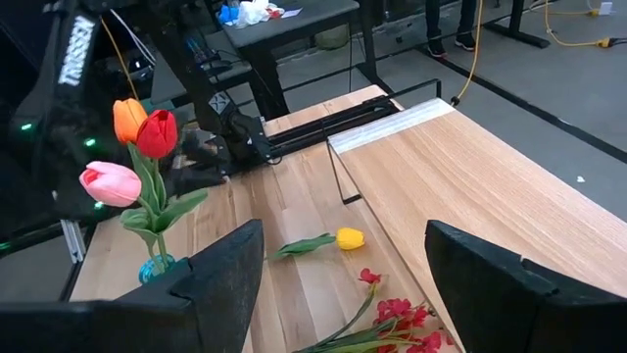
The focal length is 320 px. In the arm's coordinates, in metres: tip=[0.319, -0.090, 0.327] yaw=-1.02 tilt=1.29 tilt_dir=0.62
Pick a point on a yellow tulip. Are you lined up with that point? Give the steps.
Yellow tulip: at (349, 238)
Where the gripper would land if it went straight down: below the image
Offset right in the image ≈ -0.035 m
Offset up in the image ≈ 0.262 m
Image right, in the arm's axes = (cos(yaw), sin(yaw)) = (cos(-1.02), sin(-1.02)) = (0.523, -0.852)
Image up, in the arm's axes = (-sin(yaw), cos(yaw)) = (0.852, 0.523)
Move = offset right × image right + offset up × image up = -0.035 × (0.523, -0.852) + 0.262 × (0.852, 0.523) = (0.205, 0.167) m
Target = tip + move = (0.319, -0.090) + (0.205, 0.167) = (0.524, 0.077) m
Distance to move = √(0.205² + 0.167²) = 0.264 m
Lined up (within 0.02 m)? 0.264 ≥ 0.02, so no
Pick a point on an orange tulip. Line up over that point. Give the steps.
Orange tulip: at (129, 113)
Where the gripper would land if it went straight down: below the image
Offset right in the image ≈ -0.198 m
Offset up in the image ≈ 0.198 m
Image right, in the arm's axes = (cos(yaw), sin(yaw)) = (cos(-1.02), sin(-1.02)) = (0.523, -0.852)
Image up, in the arm's axes = (-sin(yaw), cos(yaw)) = (0.852, 0.523)
Move = offset right × image right + offset up × image up = -0.198 × (0.523, -0.852) + 0.198 × (0.852, 0.523) = (0.065, 0.272) m
Target = tip + move = (0.319, -0.090) + (0.065, 0.272) = (0.384, 0.182) m
Distance to move = √(0.065² + 0.272²) = 0.280 m
Already lined up (within 0.02 m)? 0.280 ≥ 0.02, so no
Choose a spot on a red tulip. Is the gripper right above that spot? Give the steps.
Red tulip: at (158, 136)
Where the gripper would land if it went straight down: below the image
Offset right in the image ≈ -0.163 m
Offset up in the image ≈ 0.167 m
Image right, in the arm's axes = (cos(yaw), sin(yaw)) = (cos(-1.02), sin(-1.02)) = (0.523, -0.852)
Image up, in the arm's axes = (-sin(yaw), cos(yaw)) = (0.852, 0.523)
Move = offset right × image right + offset up × image up = -0.163 × (0.523, -0.852) + 0.167 × (0.852, 0.523) = (0.057, 0.226) m
Target = tip + move = (0.319, -0.090) + (0.057, 0.226) = (0.376, 0.136) m
Distance to move = √(0.057² + 0.226²) = 0.233 m
Lined up (within 0.02 m)? 0.233 ≥ 0.02, so no
